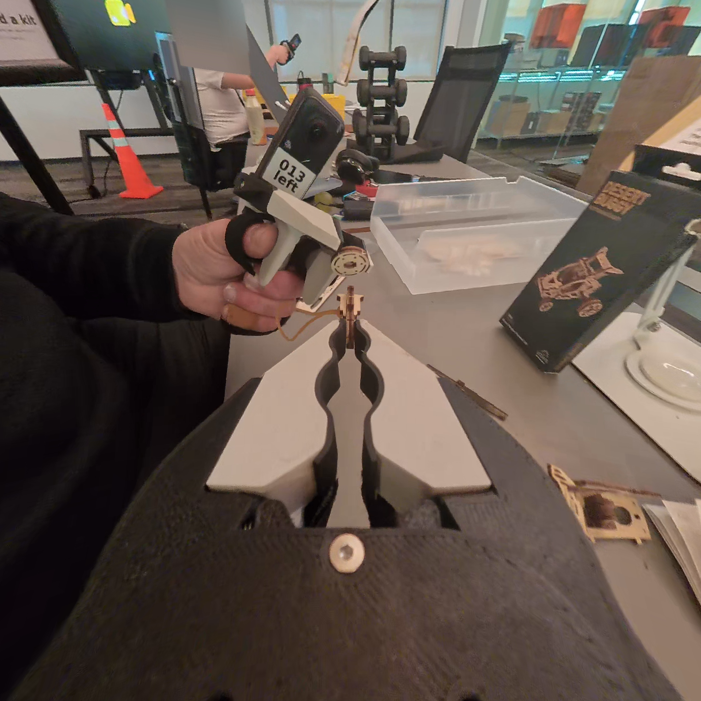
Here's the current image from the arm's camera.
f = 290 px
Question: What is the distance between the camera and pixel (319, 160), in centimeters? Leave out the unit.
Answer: 26.2

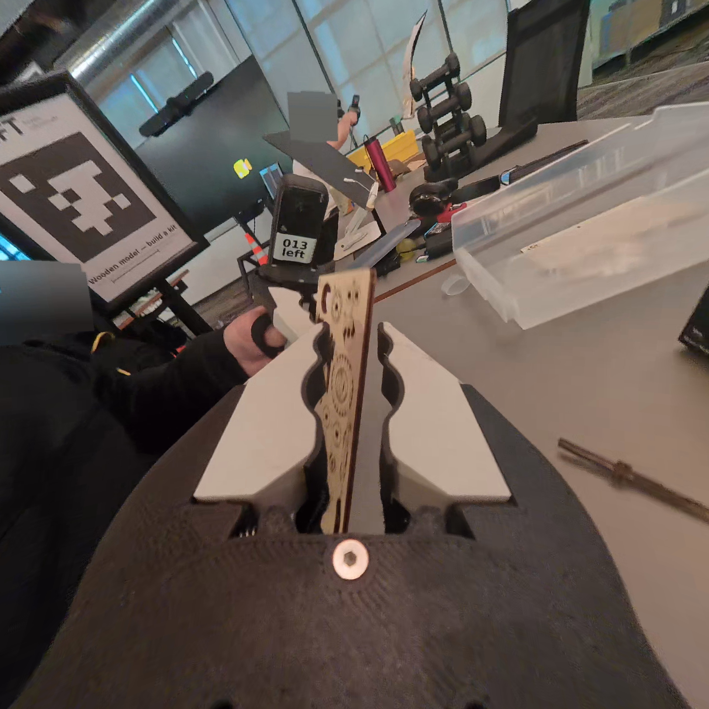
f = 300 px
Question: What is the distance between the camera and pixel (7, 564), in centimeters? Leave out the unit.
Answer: 17.5

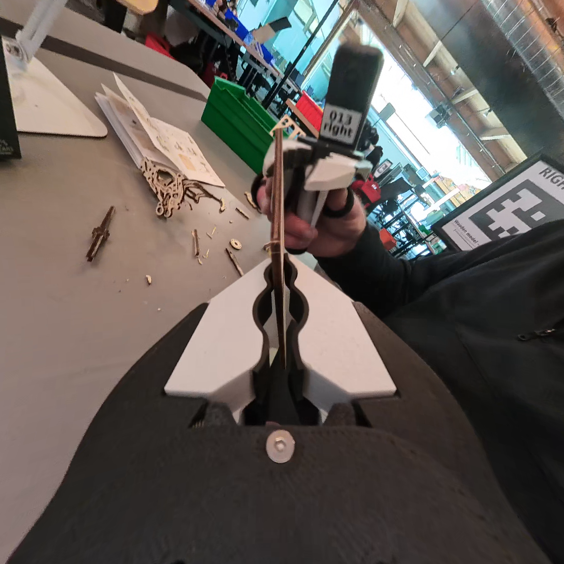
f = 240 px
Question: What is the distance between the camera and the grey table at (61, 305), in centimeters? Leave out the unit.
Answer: 19.5

